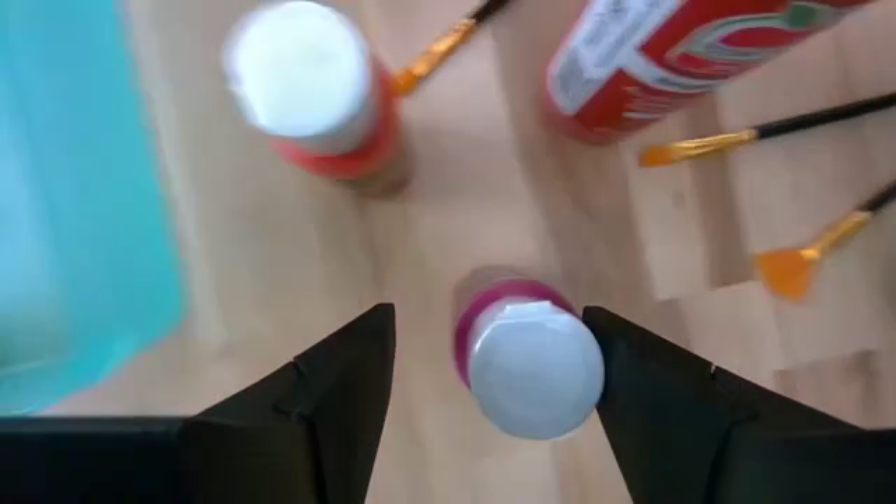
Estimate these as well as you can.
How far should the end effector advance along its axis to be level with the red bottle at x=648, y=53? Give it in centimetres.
2.2 cm
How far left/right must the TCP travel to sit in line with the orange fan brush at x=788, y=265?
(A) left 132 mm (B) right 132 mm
B
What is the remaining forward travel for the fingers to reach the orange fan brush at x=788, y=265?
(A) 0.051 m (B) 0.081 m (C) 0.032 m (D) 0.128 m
B
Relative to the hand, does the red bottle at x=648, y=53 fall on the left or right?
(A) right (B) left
A
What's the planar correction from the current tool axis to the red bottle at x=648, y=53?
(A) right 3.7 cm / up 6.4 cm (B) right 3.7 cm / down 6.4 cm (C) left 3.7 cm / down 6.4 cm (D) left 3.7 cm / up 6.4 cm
A
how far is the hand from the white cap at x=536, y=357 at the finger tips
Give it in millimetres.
21 mm
